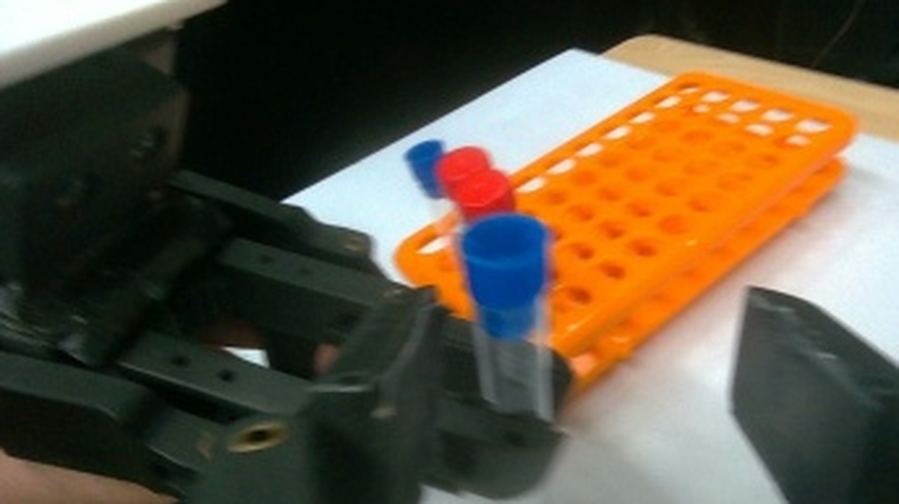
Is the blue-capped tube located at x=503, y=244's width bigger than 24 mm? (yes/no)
No.
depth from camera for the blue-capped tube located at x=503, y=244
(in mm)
99
